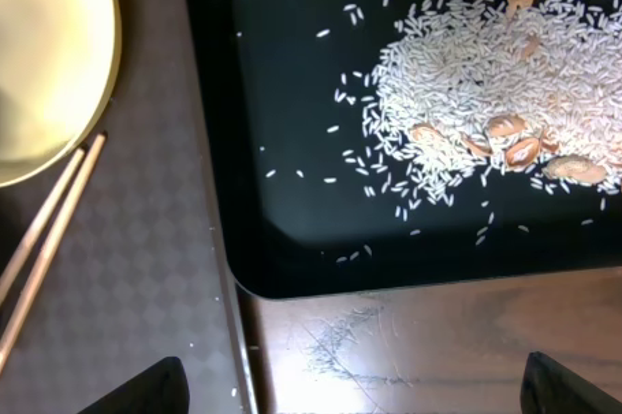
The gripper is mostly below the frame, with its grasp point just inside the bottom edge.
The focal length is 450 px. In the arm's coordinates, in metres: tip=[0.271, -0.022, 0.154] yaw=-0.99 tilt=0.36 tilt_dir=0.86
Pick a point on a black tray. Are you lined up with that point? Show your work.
Black tray: at (321, 267)
Going straight down, the gripper lands at: (376, 271)
Offset right in the picture ≈ -0.031 m
Offset up in the picture ≈ 0.000 m
Picture right, in the arm's axes = (cos(yaw), sin(yaw)) = (cos(-0.99), sin(-0.99)) = (0.549, -0.836)
Picture up, in the arm's axes = (-sin(yaw), cos(yaw)) = (0.836, 0.549)
Move = offset right × picture right + offset up × picture up = -0.031 × (0.549, -0.836) + 0.000 × (0.836, 0.549) = (-0.017, 0.026) m
New position = tip + move = (0.271, -0.022) + (-0.017, 0.026) = (0.254, 0.004) m
Length of the move = √((-0.017)² + 0.026²) = 0.031 m
Lined up (within 0.02 m)? 0.031 ≥ 0.02, so no
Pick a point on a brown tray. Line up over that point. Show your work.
Brown tray: at (172, 247)
Going straight down, the gripper lands at: (376, 271)
Offset right in the picture ≈ -0.123 m
Offset up in the picture ≈ 0.009 m
Picture right, in the arm's axes = (cos(yaw), sin(yaw)) = (cos(-0.99), sin(-0.99)) = (0.549, -0.836)
Picture up, in the arm's axes = (-sin(yaw), cos(yaw)) = (0.836, 0.549)
Move = offset right × picture right + offset up × picture up = -0.123 × (0.549, -0.836) + 0.009 × (0.836, 0.549) = (-0.060, 0.108) m
New position = tip + move = (0.271, -0.022) + (-0.060, 0.108) = (0.211, 0.086) m
Length of the move = √((-0.060)² + 0.108²) = 0.124 m
Already lined up (within 0.02 m)? 0.124 ≥ 0.02, so no
